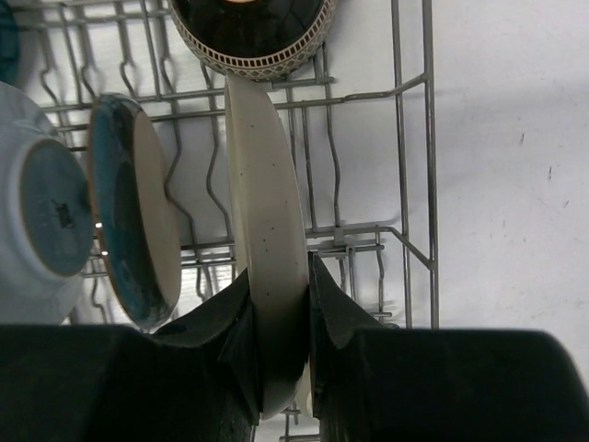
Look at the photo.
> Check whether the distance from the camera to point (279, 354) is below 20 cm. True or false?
true
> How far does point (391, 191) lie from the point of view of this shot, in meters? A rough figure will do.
About 0.29 m.
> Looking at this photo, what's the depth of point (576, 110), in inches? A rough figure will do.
I'd estimate 11 in.
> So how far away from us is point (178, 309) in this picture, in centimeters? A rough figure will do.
Its depth is about 30 cm.
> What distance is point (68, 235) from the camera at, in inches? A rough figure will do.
9 in or so.
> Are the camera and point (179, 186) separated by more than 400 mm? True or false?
false
